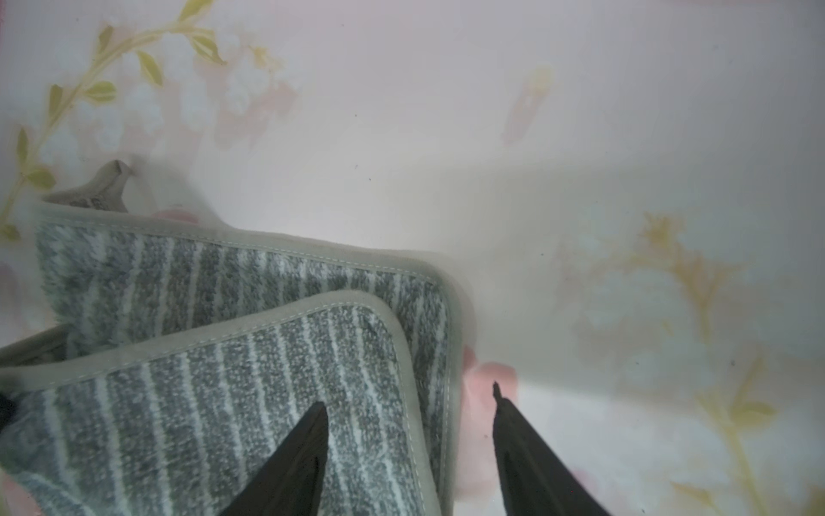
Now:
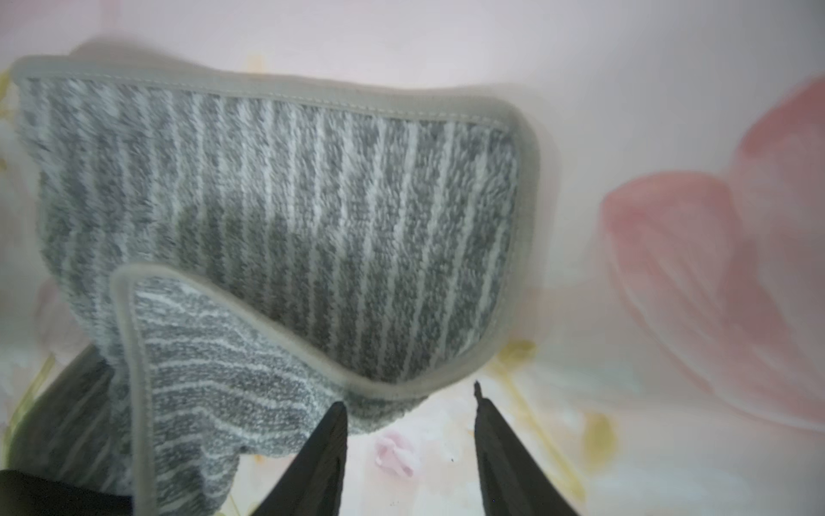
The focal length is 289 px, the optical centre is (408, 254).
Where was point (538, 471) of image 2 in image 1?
on the gripper
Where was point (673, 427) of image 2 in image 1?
out of view
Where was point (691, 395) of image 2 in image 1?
out of view
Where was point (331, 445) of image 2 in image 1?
on the gripper
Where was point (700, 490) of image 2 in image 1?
out of view
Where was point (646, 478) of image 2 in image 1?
out of view
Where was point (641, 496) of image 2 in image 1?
out of view
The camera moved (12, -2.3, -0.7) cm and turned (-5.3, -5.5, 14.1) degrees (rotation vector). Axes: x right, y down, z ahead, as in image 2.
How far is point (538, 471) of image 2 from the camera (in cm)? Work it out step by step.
Match in image 1: it moves with the camera, so can't triangulate
Depth by eye ≈ 6.5 cm
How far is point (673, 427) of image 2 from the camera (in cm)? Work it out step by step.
Match in image 1: out of view, so can't triangulate
Depth by eye ≈ 10.3 cm
